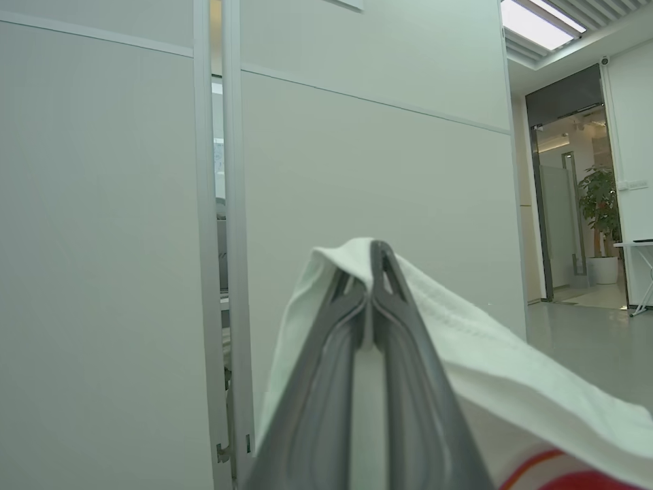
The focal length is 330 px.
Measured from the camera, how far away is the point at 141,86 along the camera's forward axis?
24.59 inches

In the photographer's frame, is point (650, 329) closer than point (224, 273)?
No

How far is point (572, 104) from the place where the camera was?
10.881ft

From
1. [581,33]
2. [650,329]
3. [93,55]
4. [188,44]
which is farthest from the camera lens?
[581,33]

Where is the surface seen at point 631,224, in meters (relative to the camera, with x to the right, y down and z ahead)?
(2.983, -0.198, 2.900)

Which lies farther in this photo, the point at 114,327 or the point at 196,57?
the point at 196,57

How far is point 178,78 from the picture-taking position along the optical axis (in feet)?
2.15

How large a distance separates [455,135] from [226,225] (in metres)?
0.76

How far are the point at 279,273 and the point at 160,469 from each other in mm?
398

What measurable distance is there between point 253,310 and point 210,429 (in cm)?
22.6

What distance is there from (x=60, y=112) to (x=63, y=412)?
48.0cm

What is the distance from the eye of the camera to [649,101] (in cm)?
267.5

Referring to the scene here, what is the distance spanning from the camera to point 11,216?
20.73 inches

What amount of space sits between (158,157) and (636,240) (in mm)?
3992

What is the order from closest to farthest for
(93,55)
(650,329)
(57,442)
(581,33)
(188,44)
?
(57,442), (93,55), (188,44), (650,329), (581,33)

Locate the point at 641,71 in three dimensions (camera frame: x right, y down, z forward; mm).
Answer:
(2984, -1645, 2706)

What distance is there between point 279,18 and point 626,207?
3.76 meters

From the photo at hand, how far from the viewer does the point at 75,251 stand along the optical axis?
0.56 m

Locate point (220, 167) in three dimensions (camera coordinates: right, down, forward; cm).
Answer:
(-21.1, -15.6, 68.1)

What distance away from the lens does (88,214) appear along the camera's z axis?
1.884 feet

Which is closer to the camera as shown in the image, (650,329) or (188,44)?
(188,44)

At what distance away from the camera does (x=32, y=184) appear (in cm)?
54.1

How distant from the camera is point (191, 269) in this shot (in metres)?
0.64
